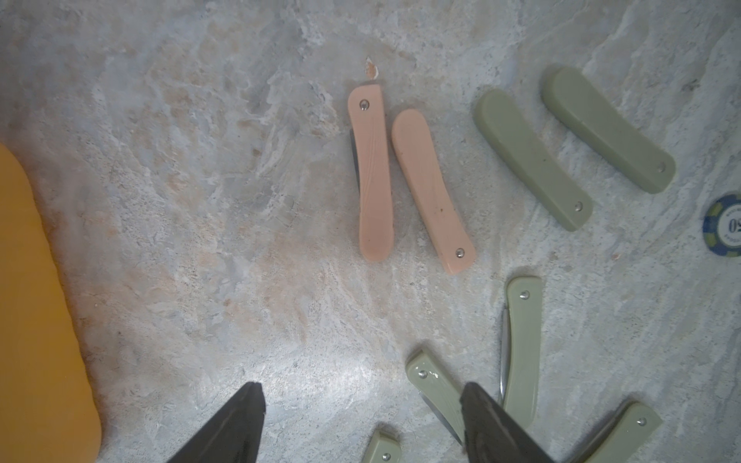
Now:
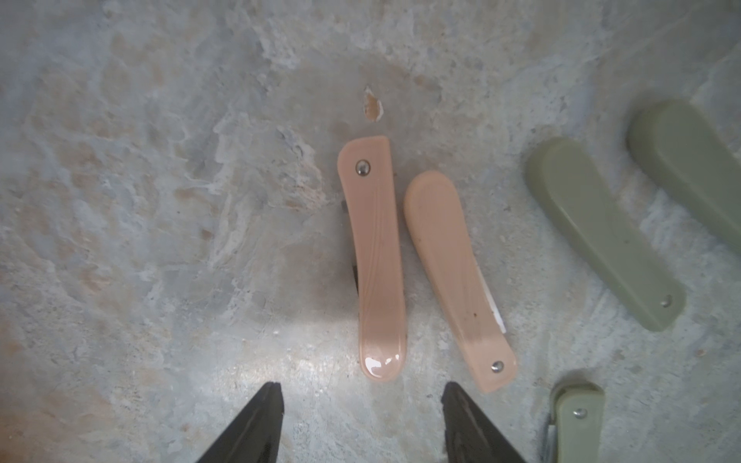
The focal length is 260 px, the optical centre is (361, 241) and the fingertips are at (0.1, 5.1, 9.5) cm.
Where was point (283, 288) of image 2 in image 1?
[306, 193]
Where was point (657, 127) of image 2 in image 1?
[555, 83]
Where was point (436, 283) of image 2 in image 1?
[413, 186]
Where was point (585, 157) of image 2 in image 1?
[514, 106]
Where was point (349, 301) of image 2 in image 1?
[353, 205]
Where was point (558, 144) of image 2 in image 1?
[492, 92]
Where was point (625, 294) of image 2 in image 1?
[550, 203]
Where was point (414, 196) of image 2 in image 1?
[398, 123]
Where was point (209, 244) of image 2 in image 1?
[257, 159]
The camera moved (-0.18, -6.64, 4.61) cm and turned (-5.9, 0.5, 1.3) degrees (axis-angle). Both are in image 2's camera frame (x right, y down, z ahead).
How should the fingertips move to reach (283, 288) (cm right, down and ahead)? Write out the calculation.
In image 1: (306, 193)
Lens distortion: small
Corrected for the turn = (306, 193) rotated by (5.9, -0.5, -1.3) degrees = (301, 166)
Parallax in y = 166 − 288 = -122 px
Pixels from centre = 166 − 241 = -75 px
Depth = (focal length × move down − pixels from centre × move ahead) / parallax = (260 × (-6.64) − (-75) × 4.61) / (-122) = (-1726.4 − (-345.75)) / (-122) = -1380.65 / (-122) = 11.3 cm
Right of the camera = (x − centre x) × depth / focal length = (283 − 361) × 11.3 / 260 = -3.4 cm
Down from the camera = (y − centre y) × depth / focal length = (288 − 241) × 11.3 / 260 = 2.0 cm
Offset = (right, down, depth) − fingertips = (-3.4, 2.0, 11.3) − (0.1, 5.1, 9.5) = (-3.5, -3.1, 1.8) cm
Between the fingers? no
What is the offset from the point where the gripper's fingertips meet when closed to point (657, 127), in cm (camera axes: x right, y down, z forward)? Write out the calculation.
In image 1: (555, 83)
Lens distortion: small
Corrected for the turn = (555, 83) rotated by (5.9, -0.5, -1.3) degrees = (561, 40)
Parallax in x = 561 − 657 = -96 px
Pixels from centre = 561 − 361 = 200 px
Depth = (focal length × move right − pixels from centre × move ahead) / parallax = (260 × (-0.18) − 200 × 4.61) / (-96) = (-46.8 − 922) / (-96) = -968.8 / (-96) = 10.1 cm
Right of the camera ≈ 11.6 cm
Down from the camera ≈ -4.2 cm
Offset = (right, down, depth) − fingertips = (11.6, -4.2, 10.1) − (0.1, 5.1, 9.5) = (11.5, -9.3, 0.6) cm
Between the fingers? no
